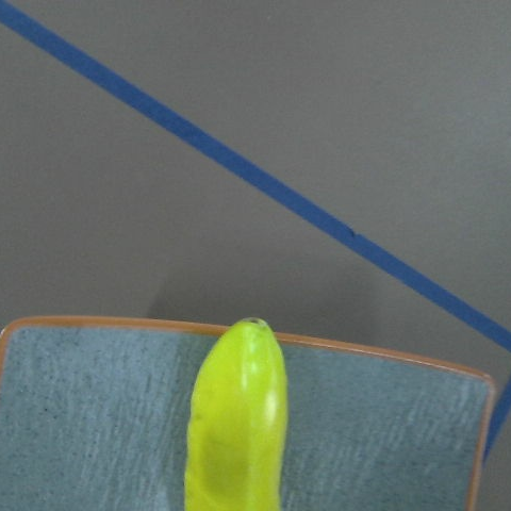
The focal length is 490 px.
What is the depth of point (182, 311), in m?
0.26
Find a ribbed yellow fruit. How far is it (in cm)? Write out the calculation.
Location: (240, 399)
Edge pixels: (190, 413), (286, 418)
Apparent size = sqrt((286 - 190)^2 + (418 - 413)^2) = 96 px
Real size: about 3.6 cm
Depth = focal length * real size / apparent size = 490 * 3.6 / 96 = 18.4 cm
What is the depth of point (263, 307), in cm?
26.5
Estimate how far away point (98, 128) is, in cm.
25.0
